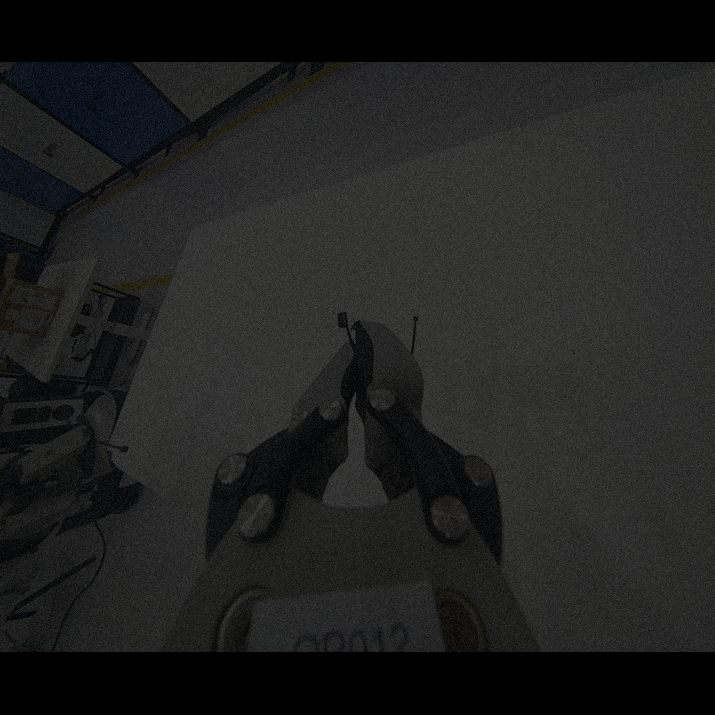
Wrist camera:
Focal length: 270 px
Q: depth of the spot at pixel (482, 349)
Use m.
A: 0.27 metres
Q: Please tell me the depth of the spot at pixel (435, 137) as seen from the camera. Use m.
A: 1.19 metres
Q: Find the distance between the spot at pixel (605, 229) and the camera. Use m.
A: 0.25 metres
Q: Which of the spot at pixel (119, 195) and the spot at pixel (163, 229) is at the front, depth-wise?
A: the spot at pixel (163, 229)
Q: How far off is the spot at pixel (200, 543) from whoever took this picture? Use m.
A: 1.30 metres
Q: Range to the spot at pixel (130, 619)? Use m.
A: 1.37 metres
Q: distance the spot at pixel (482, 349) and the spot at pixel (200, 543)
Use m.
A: 1.77 metres
